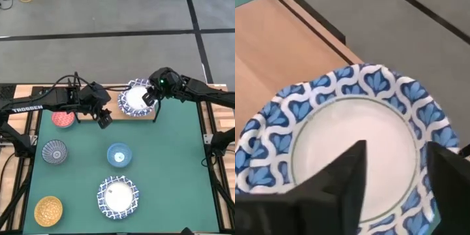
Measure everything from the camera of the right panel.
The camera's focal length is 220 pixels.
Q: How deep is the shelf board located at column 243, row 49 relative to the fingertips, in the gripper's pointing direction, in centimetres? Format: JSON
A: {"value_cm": 26.9}
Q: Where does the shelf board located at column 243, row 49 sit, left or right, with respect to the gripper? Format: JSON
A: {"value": "left"}
